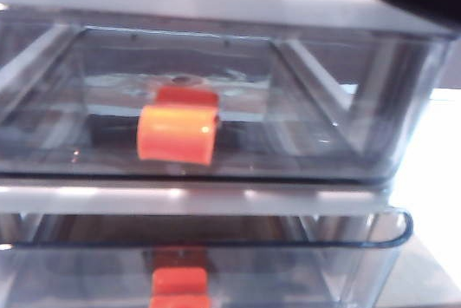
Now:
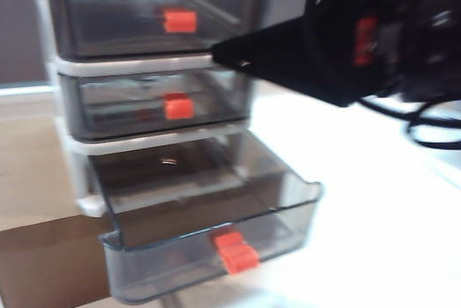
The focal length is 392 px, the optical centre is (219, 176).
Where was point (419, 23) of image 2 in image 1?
moved
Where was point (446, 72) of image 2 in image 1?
moved
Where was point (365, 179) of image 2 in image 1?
out of view
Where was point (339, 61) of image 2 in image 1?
moved
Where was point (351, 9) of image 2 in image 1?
moved
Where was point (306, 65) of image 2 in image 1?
moved
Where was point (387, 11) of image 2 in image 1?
moved
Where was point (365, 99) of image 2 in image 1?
moved
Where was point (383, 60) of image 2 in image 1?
moved
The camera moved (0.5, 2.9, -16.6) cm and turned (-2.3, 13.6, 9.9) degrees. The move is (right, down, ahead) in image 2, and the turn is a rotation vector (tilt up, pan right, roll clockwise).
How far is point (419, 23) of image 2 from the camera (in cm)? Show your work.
In image 1: it moved, so can't triangulate
Depth ~ 18.6 cm
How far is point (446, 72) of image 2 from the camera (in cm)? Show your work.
In image 1: it moved, so can't triangulate
Depth ~ 18.8 cm
